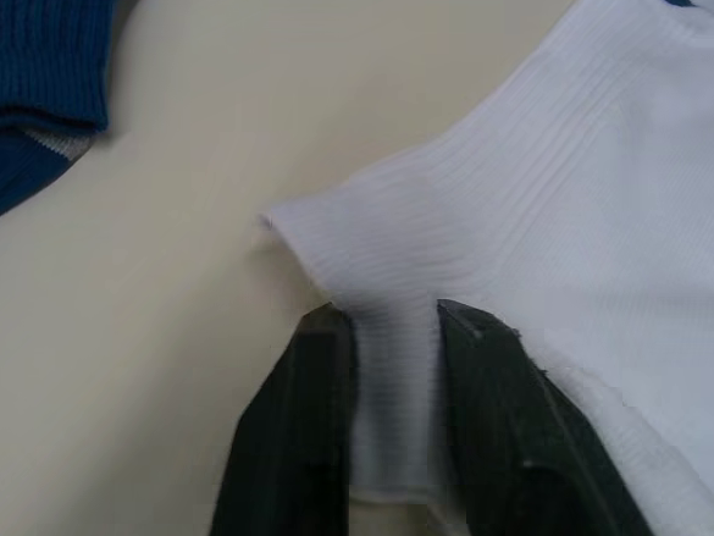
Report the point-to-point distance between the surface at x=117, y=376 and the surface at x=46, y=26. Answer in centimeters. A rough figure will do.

9 cm

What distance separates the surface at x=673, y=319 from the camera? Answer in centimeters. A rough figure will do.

10 cm

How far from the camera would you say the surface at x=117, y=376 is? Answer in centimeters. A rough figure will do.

9 cm

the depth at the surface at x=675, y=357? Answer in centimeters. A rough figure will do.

10 cm

